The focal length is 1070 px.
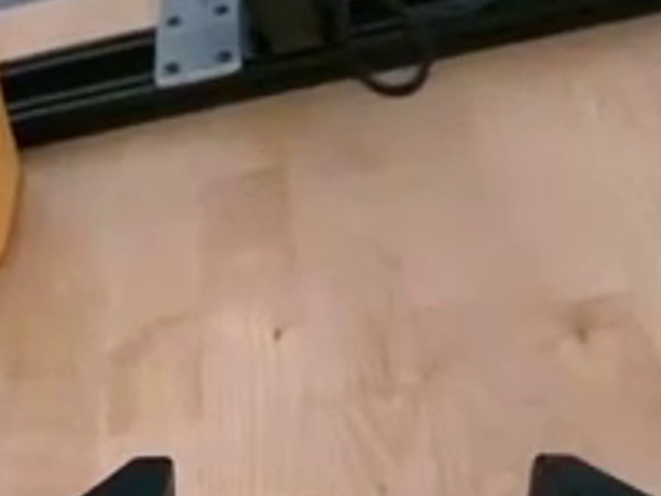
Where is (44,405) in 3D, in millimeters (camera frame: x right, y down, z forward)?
(-130, 71, 472)

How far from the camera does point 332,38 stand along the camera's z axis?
61.8 cm

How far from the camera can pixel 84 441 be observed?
452mm

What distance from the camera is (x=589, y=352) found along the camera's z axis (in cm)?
44.2

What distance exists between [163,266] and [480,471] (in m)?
0.200

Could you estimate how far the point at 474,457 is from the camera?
41.2 cm

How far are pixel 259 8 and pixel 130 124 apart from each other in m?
0.100

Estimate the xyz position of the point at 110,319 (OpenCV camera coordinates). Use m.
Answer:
(-0.106, 0.035, 0.507)

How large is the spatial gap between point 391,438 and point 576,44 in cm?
27.9

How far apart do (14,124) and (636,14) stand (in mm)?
355

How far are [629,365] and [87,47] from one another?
0.391m

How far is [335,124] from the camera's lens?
1.935 feet

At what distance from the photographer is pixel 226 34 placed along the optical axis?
2.086 ft

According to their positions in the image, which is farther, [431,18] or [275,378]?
[431,18]

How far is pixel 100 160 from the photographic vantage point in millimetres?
606

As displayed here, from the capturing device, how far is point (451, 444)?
419 millimetres

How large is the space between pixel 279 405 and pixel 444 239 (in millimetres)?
117

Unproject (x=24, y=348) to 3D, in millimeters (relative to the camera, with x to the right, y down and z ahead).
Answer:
(-147, 49, 502)

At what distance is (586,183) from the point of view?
519 mm
